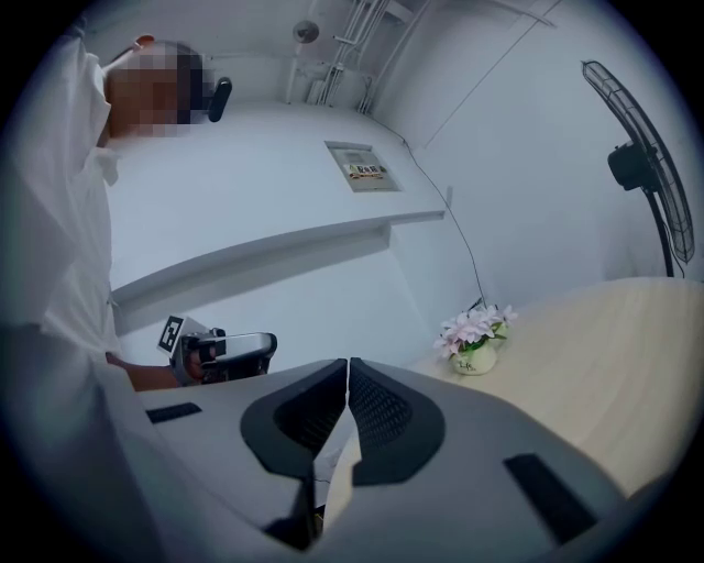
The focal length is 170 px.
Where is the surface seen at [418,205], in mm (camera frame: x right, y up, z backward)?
(529, 614, -1193)

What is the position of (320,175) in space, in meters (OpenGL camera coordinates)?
(-0.204, 0.684, -0.937)

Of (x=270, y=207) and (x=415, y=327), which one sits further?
(x=415, y=327)

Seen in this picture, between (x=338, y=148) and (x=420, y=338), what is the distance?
62.79 inches

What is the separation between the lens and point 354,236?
1.058m

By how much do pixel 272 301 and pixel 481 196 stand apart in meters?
1.760

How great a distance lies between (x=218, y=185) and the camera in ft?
2.207

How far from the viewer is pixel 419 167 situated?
148.1 cm

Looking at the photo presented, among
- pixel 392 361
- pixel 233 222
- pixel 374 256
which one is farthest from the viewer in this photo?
pixel 374 256

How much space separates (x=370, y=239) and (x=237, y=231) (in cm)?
79.2

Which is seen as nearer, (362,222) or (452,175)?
(362,222)

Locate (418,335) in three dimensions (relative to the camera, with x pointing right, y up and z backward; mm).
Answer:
(427, -351, -990)

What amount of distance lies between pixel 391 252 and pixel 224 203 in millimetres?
1042

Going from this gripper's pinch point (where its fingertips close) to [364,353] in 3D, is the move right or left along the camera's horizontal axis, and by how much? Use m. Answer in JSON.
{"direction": "right", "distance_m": 0.072}

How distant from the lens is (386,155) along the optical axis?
131.7 centimetres

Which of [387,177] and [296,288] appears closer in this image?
[296,288]

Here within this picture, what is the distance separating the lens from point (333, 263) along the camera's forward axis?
938mm

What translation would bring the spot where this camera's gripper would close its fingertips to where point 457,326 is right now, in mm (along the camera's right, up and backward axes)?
(287, -66, -282)

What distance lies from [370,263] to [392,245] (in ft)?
0.775

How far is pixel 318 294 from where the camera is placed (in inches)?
33.30

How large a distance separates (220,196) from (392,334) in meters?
1.219

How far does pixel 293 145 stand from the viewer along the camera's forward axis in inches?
37.70

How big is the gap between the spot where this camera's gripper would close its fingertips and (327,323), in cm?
73.6

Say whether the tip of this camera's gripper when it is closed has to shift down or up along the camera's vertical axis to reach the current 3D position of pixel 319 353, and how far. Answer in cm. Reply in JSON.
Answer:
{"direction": "down", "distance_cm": 29.7}

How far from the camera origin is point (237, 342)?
17.5cm

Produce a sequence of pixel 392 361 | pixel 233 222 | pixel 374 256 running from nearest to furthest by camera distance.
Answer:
1. pixel 233 222
2. pixel 392 361
3. pixel 374 256

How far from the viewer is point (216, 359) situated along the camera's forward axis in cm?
15.9
